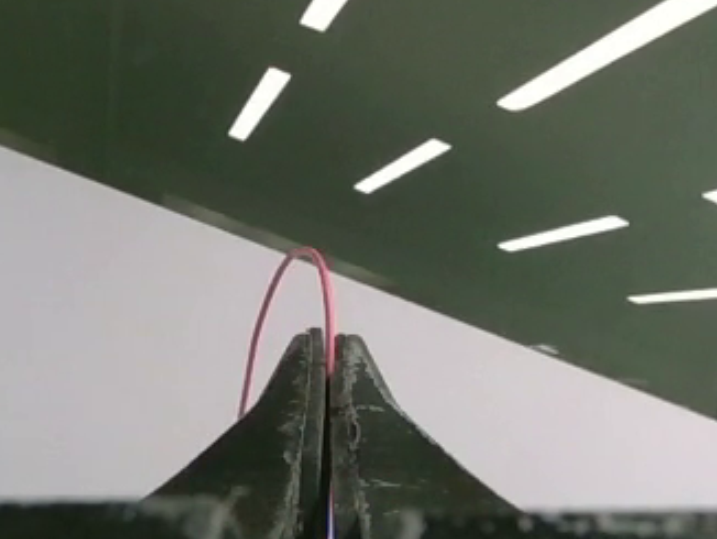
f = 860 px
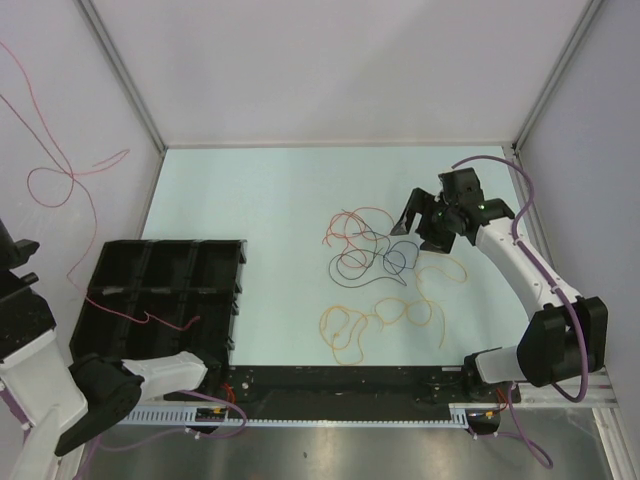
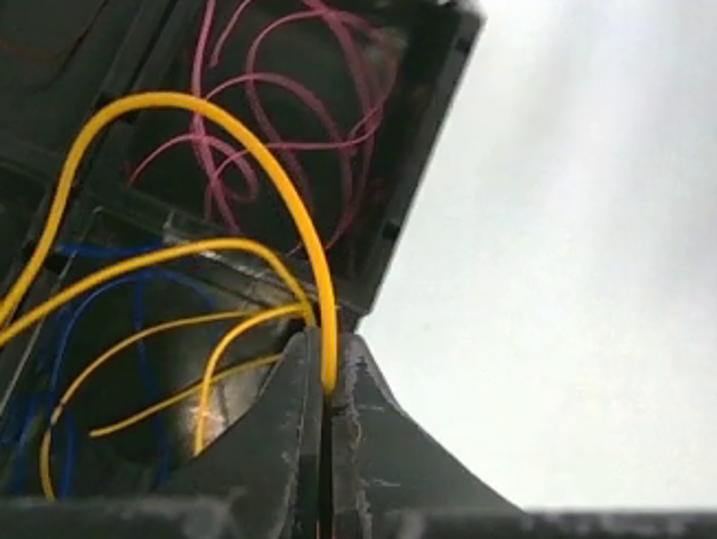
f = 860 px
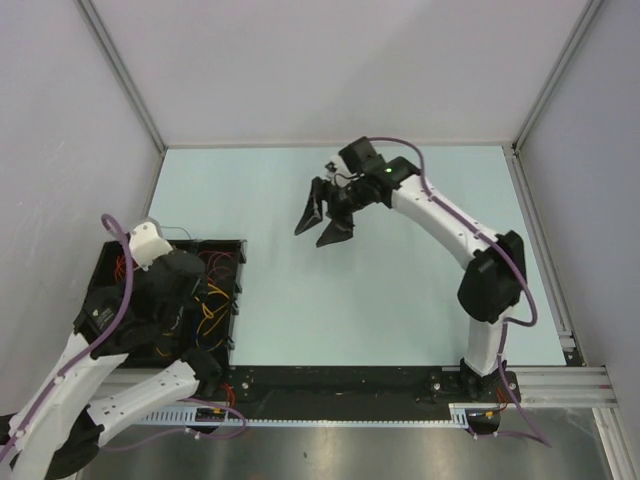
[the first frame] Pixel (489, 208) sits 213cm from the camera.
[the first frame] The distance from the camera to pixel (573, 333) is 222cm.
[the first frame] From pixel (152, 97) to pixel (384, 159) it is 57cm.
